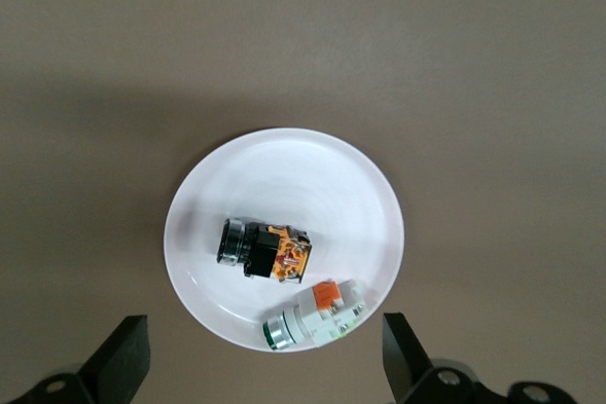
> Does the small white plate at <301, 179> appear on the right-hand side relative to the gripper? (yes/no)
Yes.
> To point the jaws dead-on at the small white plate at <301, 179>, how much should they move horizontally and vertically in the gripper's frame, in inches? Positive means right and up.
[0.8, 1.6]
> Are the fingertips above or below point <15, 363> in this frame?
Above.
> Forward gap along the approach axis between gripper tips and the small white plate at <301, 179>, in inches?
5.9
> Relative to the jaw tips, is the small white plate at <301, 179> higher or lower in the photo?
Higher.
